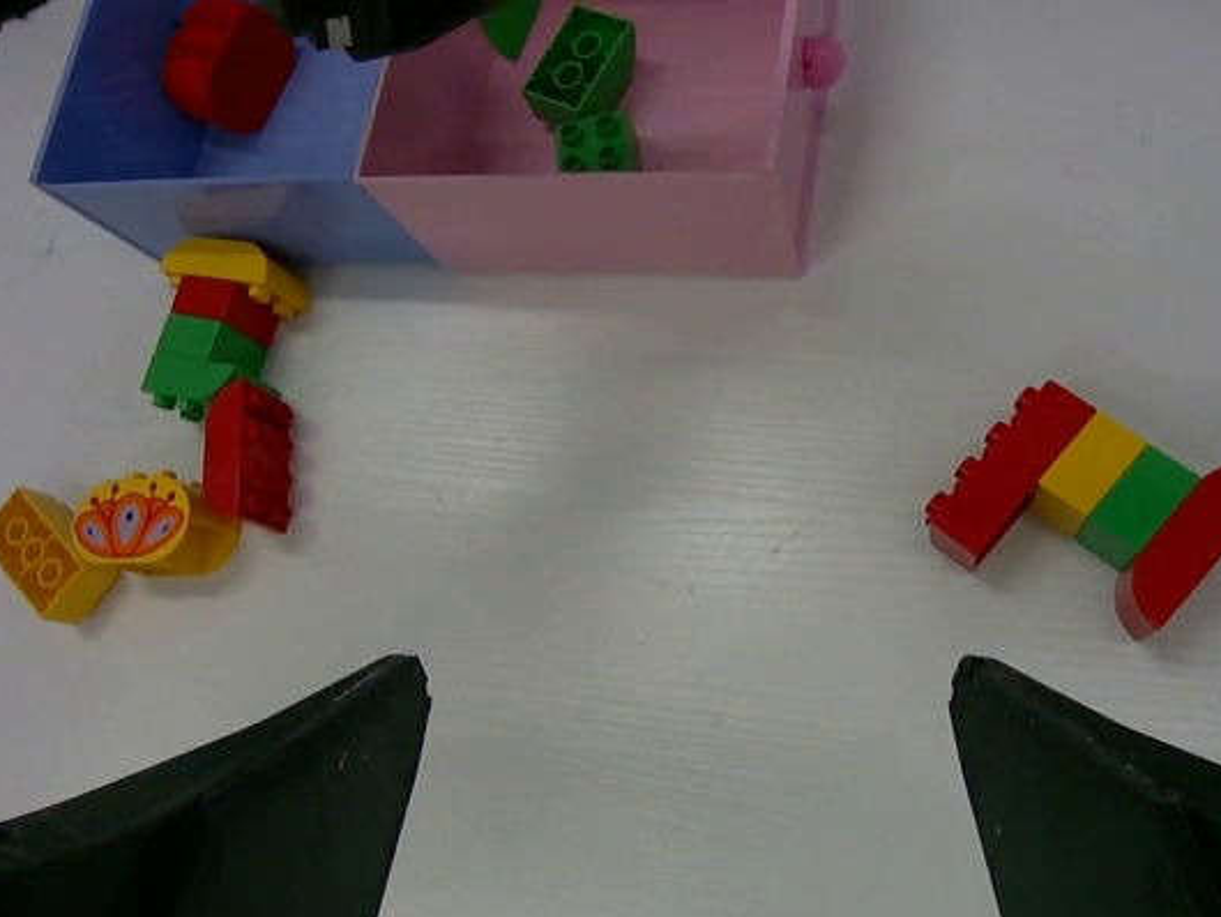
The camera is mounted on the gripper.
The distance from the camera to the red lego at (247, 425) is 39.0 cm.
At its longest, the red lego at (247, 425) measures roughly 6.2 cm.
